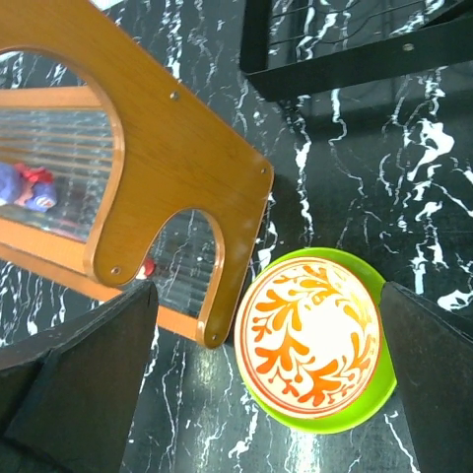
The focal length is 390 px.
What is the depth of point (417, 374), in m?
0.111
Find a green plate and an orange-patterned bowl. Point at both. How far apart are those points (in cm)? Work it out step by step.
Green plate: pixel (378, 391), depth ~ 28.1 cm
Orange-patterned bowl: pixel (308, 329), depth ~ 32.4 cm
Difference across the image ~ 5.9 cm
Depth difference = 32.4 - 28.1 = 4.3 cm
Distance = sqrt(difference across the image**2 + depth difference**2) = sqrt(5.9**2 + 4.3**2) = 7.3 cm
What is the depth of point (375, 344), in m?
0.263
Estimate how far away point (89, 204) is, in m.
0.286
